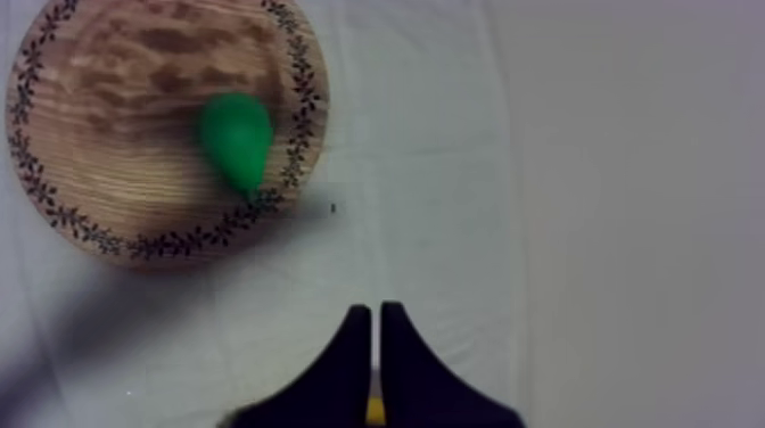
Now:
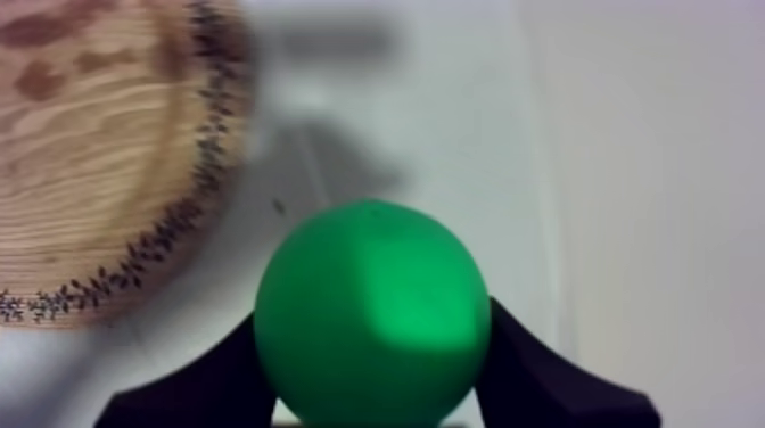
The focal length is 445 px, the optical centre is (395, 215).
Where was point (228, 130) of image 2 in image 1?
[309, 145]
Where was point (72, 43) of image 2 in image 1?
[200, 58]
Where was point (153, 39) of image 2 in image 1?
[262, 71]
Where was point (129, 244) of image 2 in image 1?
[224, 212]
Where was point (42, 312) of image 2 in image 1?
[139, 252]
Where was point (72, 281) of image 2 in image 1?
[171, 232]
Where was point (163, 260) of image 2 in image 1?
[248, 228]
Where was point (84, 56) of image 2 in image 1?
[208, 70]
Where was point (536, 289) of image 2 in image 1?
[501, 299]
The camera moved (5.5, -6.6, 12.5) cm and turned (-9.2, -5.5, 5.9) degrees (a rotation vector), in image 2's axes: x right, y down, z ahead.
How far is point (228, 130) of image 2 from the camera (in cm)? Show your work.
Same point in image 1: (309, 145)
Lens distortion: too large to triangulate
Estimated depth ≈ 26.1 cm
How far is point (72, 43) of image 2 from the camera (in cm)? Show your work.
Same point in image 1: (200, 58)
Lens distortion: too large to triangulate
Estimated depth ≈ 21.6 cm
